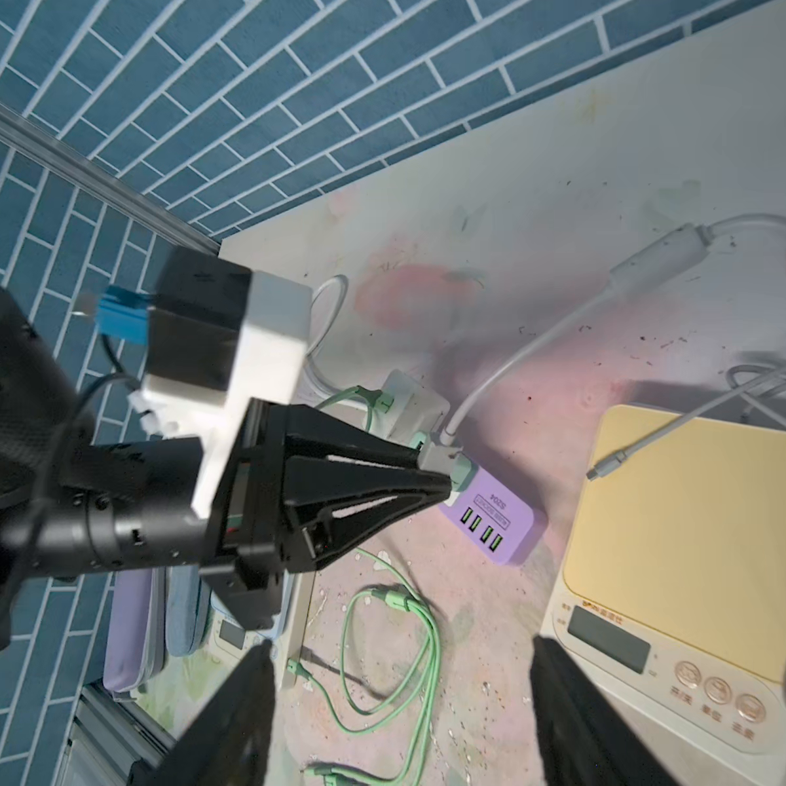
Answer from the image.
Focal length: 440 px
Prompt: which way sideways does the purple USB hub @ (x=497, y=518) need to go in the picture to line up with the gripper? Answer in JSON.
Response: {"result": "left"}

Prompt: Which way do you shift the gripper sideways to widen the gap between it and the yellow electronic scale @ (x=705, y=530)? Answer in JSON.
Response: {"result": "left"}

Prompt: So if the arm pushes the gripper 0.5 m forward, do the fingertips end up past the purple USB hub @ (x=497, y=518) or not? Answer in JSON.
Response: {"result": true}

